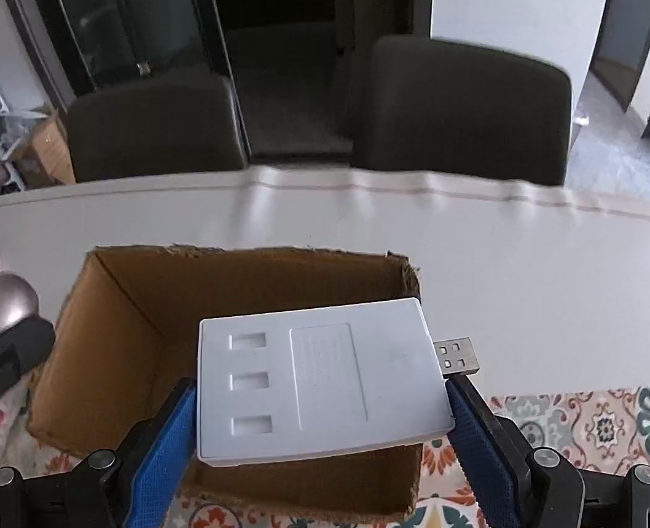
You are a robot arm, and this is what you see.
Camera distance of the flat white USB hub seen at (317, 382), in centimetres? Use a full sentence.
The flat white USB hub seen at (317, 382) is at a depth of 10.7 centimetres.
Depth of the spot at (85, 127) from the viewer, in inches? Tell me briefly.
The spot at (85, 127) sits 21.7 inches from the camera.
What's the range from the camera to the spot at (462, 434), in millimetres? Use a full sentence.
The distance from the camera to the spot at (462, 434) is 91 millimetres.
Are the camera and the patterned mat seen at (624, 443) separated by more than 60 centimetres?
No
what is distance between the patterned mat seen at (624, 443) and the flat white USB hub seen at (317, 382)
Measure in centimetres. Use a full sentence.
The segment joining the patterned mat seen at (624, 443) and the flat white USB hub seen at (317, 382) has a length of 36.7 centimetres.
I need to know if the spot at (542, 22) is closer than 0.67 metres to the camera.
No
